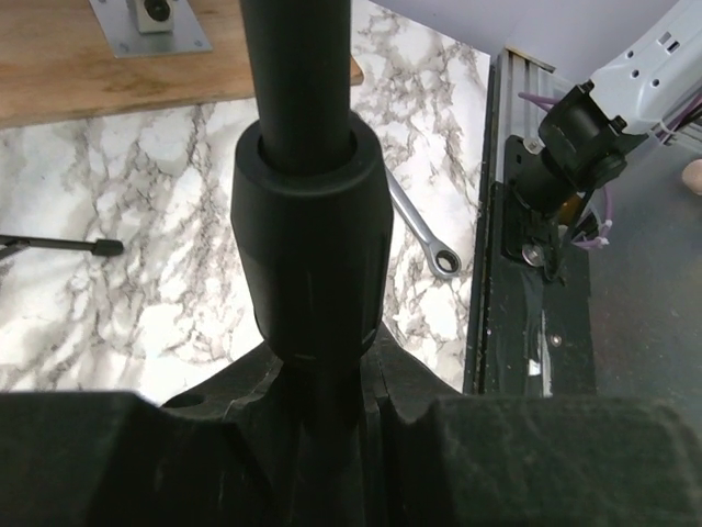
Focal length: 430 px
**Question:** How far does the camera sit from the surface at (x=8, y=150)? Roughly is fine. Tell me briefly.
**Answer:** Somewhere near 36 centimetres.

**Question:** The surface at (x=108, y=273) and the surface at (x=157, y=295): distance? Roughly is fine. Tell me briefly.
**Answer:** approx 4 centimetres

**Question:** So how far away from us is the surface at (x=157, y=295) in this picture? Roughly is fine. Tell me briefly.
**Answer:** 34 centimetres from the camera.

